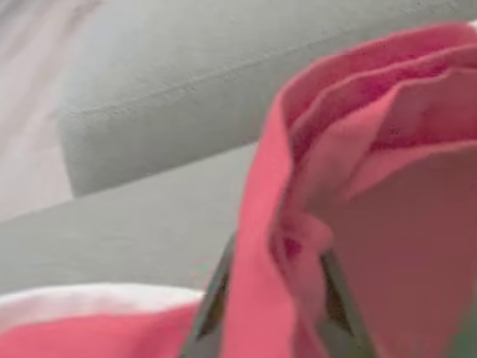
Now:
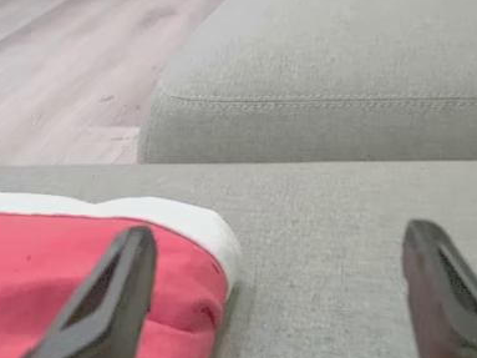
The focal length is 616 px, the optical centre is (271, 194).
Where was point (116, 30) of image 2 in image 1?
[47, 39]
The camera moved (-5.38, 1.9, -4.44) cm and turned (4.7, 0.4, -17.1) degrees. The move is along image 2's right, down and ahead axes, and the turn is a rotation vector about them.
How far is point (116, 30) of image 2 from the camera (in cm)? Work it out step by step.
Match in image 1: (47, 39)
Lens distortion: small
Corrected for the turn = (47, 39) rotated by (-4.7, -0.4, 17.1) degrees = (94, 33)
Shift in x = 94 − 116 = -22 px
Pixels from centre = 94 − 271 = -177 px
Depth = (focal length × move right − pixels from centre × move ahead) ÷ shift = (616 × (-5.38) − (-177) × (-4.44)) ÷ (-22) = (-3314.08 − 785.88) ÷ (-22) = -4099.96 ÷ (-22) = 186.4 cm
